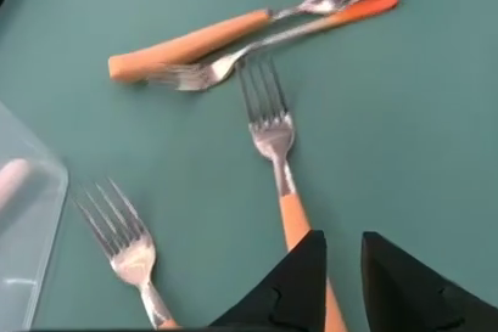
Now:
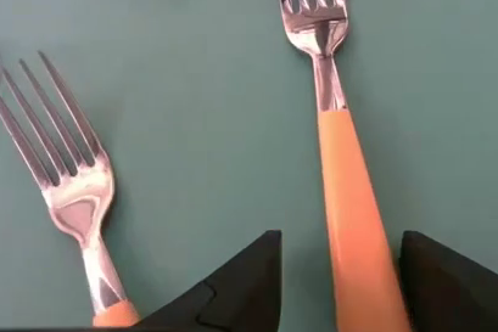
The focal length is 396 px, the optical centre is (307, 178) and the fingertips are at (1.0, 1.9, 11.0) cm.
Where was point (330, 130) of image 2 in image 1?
[288, 210]
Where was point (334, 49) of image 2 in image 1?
[286, 153]
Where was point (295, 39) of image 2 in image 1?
[261, 148]
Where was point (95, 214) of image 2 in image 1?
[146, 271]
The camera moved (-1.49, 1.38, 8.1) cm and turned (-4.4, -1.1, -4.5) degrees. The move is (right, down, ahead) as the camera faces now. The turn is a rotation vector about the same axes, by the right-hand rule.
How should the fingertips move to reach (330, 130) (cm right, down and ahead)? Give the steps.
Match in image 1: (288, 210)
Lens distortion: small
Without the rotation = (288, 210) rotated by (4.4, 1.1, 4.5) degrees = (294, 178)
Parallax in y = 178 - 130 = 48 px
Pixels from centre = 178 - 178 = 0 px
Depth = (focal length · move down - pixels from centre · move ahead) / parallax = (396 · 1.38 - 0 · 8.1) / 48 = (546.48 - 0) / 48 = 546.48 / 48 = 11.4 cm
Right of the camera = (x - centre x) · depth / focal length = (330 - 307) · 11.4 / 396 = 0.7 cm
Down from the camera = (y - centre y) · depth / focal length = (130 - 178) · 11.4 / 396 = -1.4 cm
From the fingertips = (right, down, depth) - fingertips = (0.7, -1.4, 11.4) - (1.0, 1.9, 11.0) = (-0.3, -3.3, 0.4) cm
Is that point where the fingertips would close? no
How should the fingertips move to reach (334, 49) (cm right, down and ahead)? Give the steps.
Match in image 1: (286, 153)
Lens distortion: small
Without the rotation = (286, 153) rotated by (4.4, 1.1, 4.5) degrees = (297, 121)
Parallax in y = 121 - 49 = 72 px
Pixels from centre = 121 - 178 = -57 px
Depth = (focal length · move down - pixels from centre · move ahead) / parallax = (396 · 1.38 - (-57) · 8.1) / 72 = (546.48 - (-461.7)) / 72 = 1008.18 / 72 = 14.0 cm
Right of the camera = (x - centre x) · depth / focal length = (334 - 307) · 14.0 / 396 = 1.0 cm
Down from the camera = (y - centre y) · depth / focal length = (49 - 178) · 14.0 / 396 = -4.6 cm
From the fingertips = (right, down, depth) - fingertips = (1.0, -4.6, 14.0) - (1.0, 1.9, 11.0) = (0.0, -6.5, 3.0) cm
Is that point where the fingertips would close? no
